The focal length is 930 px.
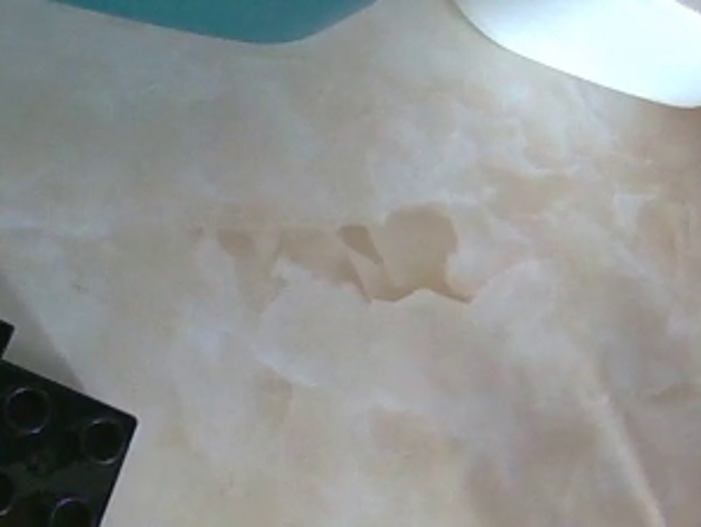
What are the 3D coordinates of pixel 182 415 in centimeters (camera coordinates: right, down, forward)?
(-3.9, 3.5, 21.2)

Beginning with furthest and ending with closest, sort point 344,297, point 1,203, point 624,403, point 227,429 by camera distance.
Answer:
point 624,403, point 344,297, point 227,429, point 1,203

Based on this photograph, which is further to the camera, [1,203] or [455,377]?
[455,377]

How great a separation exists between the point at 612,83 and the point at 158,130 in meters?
0.154

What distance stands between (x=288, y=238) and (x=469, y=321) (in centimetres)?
6.2

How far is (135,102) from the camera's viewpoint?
8.64 inches

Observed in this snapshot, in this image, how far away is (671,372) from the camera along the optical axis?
0.313 metres

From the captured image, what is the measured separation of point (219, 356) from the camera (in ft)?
0.724

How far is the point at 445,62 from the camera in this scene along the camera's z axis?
28.0 cm

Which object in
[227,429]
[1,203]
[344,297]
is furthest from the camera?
[344,297]

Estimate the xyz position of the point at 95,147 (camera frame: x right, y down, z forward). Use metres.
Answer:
(-0.059, -0.027, 0.212)

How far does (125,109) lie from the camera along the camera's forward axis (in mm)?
218

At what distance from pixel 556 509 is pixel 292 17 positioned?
0.520ft

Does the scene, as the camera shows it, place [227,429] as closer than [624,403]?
Yes

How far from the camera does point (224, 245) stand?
0.743 feet

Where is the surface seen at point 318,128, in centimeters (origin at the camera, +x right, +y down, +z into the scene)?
(-0.9, -3.6, 24.9)

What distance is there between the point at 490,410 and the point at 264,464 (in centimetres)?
7.4

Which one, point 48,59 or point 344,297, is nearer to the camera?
point 48,59

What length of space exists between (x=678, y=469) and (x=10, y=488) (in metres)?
0.220

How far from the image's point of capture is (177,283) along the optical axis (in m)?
0.217

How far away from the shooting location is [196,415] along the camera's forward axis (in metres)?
0.214

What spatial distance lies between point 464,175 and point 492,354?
0.173ft

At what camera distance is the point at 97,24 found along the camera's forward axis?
217 mm
